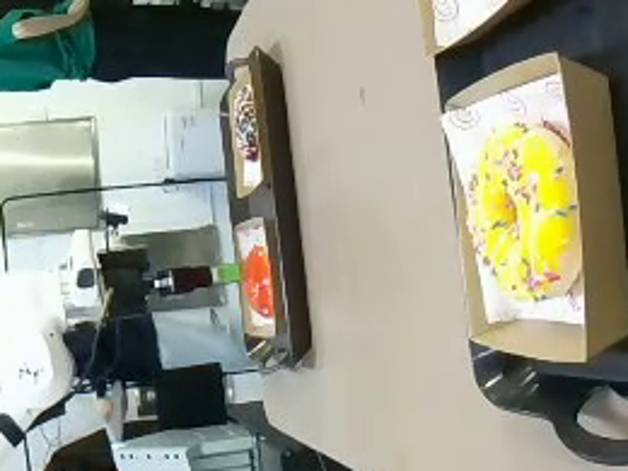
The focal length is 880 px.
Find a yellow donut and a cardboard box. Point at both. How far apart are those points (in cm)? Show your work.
Yellow donut: pixel (522, 204), depth ~ 42.9 cm
Cardboard box: pixel (588, 90), depth ~ 38.5 cm
Difference across the image ~ 5.4 cm
Depth difference = 42.9 - 38.5 = 4.4 cm
Distance = sqrt(difference across the image**2 + depth difference**2) = sqrt(5.4**2 + 4.4**2) = 7.0 cm
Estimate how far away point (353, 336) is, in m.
0.851
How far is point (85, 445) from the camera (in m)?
4.112
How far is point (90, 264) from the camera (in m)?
1.046
